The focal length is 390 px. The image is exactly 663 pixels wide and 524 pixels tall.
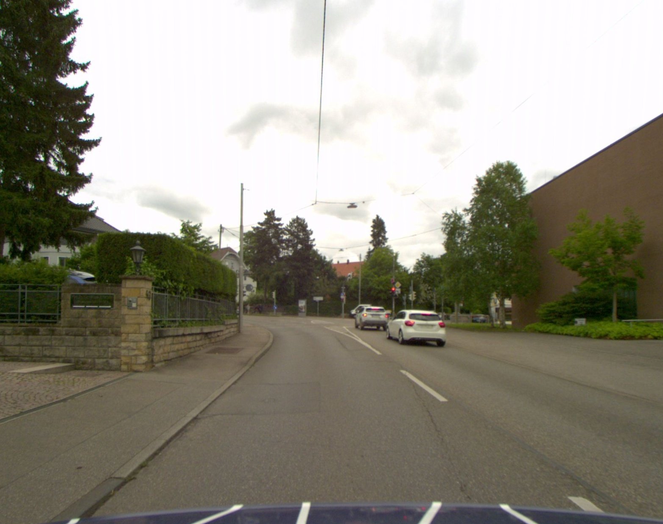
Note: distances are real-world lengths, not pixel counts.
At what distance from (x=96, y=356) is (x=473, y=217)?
79.4ft

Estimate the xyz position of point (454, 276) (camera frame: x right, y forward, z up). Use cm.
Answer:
(829, 2682, -105)

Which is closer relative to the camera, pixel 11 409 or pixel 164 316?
pixel 11 409

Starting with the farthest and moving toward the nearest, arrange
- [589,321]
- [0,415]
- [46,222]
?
[589,321]
[46,222]
[0,415]

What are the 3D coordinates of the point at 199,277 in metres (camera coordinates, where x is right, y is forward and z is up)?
(-4.20, 11.96, -0.50)

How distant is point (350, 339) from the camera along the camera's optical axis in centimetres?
1825

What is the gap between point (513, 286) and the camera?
26.3 metres

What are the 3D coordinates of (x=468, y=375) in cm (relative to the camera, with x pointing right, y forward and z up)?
(329, 926, -274)

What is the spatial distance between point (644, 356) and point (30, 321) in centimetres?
1737

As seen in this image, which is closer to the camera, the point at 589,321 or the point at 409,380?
the point at 409,380

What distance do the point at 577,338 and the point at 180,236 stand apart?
2248 cm

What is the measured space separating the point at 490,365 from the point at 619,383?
3.07m

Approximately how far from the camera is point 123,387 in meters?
7.13

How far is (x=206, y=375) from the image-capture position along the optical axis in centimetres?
898

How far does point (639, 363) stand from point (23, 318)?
16.1m

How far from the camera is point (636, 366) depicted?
1095cm

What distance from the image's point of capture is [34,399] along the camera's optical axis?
584cm

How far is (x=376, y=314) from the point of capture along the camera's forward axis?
25030mm

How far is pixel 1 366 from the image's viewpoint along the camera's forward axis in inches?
310

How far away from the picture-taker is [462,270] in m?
26.8

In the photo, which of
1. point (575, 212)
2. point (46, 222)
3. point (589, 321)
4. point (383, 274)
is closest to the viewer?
point (46, 222)

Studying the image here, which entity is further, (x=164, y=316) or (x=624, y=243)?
(x=624, y=243)

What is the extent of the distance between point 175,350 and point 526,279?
23001mm
